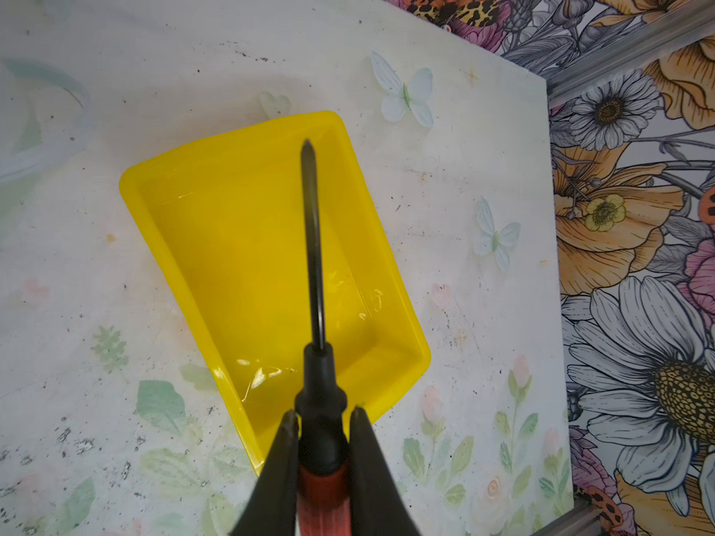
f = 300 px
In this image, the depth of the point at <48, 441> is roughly 20 centimetres.
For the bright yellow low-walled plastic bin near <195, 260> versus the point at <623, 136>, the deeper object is the point at <623, 136>.
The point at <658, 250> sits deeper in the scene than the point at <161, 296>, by 29 centimetres.
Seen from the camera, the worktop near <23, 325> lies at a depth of 20 centimetres.
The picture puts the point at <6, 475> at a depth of 19 centimetres.
